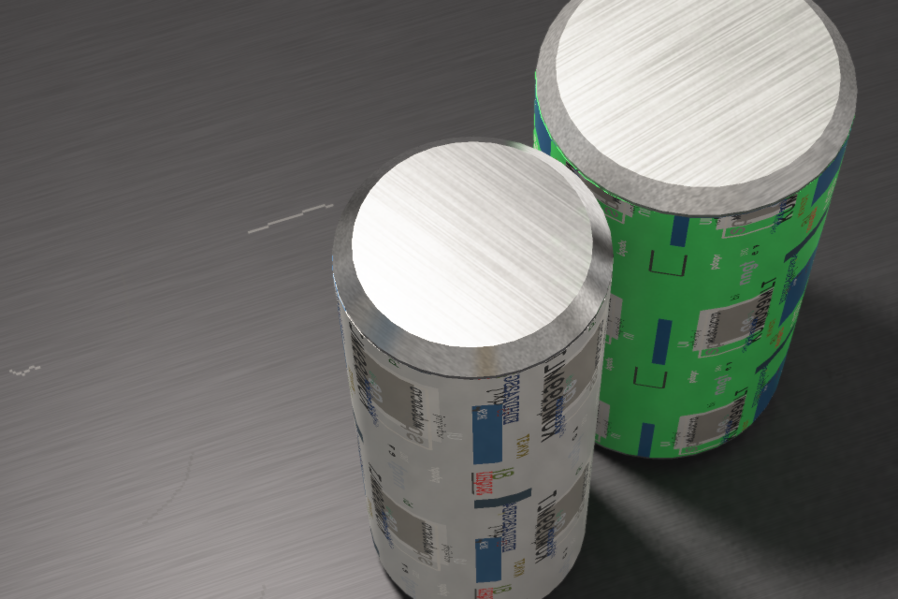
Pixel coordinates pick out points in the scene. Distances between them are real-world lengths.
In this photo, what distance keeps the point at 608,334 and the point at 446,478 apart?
0.062 metres

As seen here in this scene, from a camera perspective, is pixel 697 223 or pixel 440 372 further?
pixel 697 223

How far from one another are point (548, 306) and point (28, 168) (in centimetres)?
22.8

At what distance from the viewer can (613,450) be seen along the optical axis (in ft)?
1.549

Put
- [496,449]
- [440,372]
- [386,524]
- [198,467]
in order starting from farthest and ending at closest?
[198,467], [386,524], [496,449], [440,372]

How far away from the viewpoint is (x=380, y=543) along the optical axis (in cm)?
44.4

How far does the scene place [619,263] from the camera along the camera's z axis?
0.395m

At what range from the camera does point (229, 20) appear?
1.796ft

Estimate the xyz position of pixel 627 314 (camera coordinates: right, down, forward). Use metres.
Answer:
(0.039, 0.003, 0.412)

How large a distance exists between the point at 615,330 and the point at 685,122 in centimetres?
6.1

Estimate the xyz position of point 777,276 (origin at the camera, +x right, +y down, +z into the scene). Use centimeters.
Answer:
(7.1, -0.5, 40.4)

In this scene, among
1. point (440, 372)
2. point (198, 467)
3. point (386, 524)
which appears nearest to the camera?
point (440, 372)

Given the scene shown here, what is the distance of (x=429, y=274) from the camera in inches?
13.69

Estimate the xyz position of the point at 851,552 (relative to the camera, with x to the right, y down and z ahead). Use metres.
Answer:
(0.099, 0.062, 0.462)

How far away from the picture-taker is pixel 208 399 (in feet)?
1.596

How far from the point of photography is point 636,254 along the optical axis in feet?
1.277

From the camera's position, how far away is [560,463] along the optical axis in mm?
390

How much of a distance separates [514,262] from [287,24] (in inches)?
8.61

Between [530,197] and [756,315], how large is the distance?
0.083 meters

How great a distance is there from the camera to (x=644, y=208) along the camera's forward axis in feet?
1.227

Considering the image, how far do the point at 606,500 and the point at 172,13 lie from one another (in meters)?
0.196

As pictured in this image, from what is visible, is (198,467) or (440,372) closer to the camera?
(440,372)

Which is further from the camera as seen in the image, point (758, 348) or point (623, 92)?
point (758, 348)
